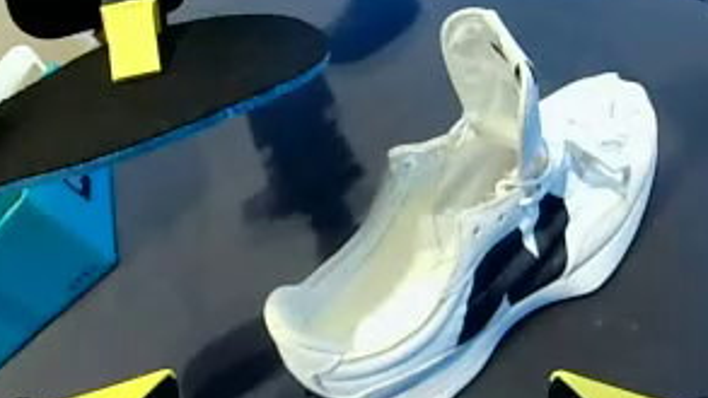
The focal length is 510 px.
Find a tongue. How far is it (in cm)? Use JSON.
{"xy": [484, 61], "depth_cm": 24.8}
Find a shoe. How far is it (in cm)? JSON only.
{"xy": [501, 218], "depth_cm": 24.5}
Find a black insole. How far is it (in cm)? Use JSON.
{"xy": [71, 121], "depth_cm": 17.6}
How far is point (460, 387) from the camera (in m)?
0.293
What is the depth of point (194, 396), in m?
0.382
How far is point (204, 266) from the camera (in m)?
0.467
